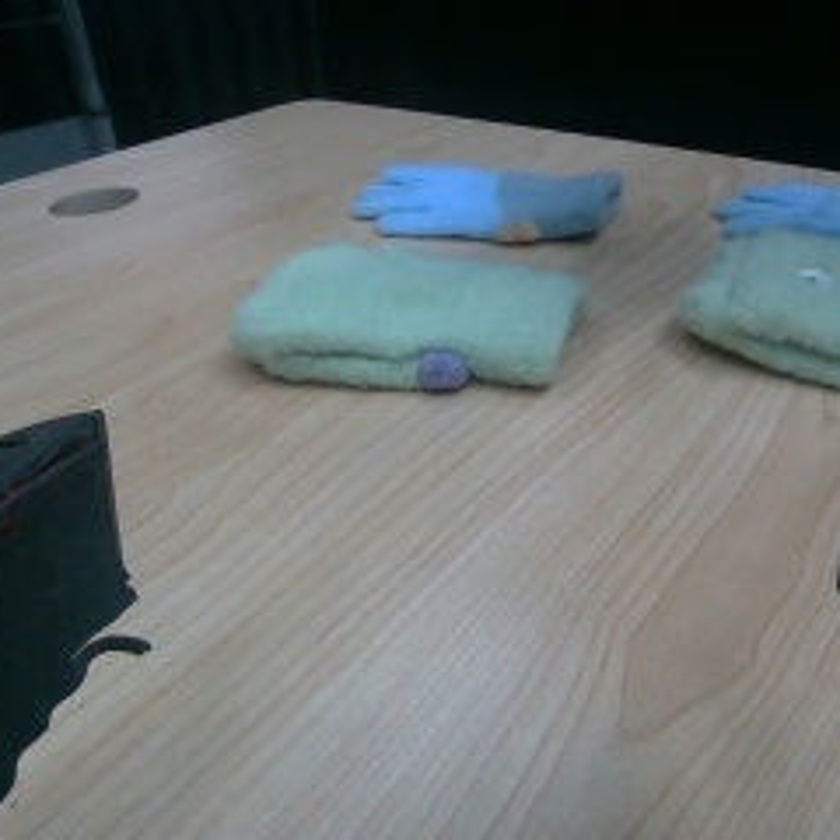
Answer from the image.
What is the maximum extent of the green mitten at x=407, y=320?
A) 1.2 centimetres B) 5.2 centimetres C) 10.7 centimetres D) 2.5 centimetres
C)
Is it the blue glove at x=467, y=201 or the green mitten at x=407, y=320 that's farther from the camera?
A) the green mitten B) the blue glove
B)
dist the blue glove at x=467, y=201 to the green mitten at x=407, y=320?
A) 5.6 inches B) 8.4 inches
A)
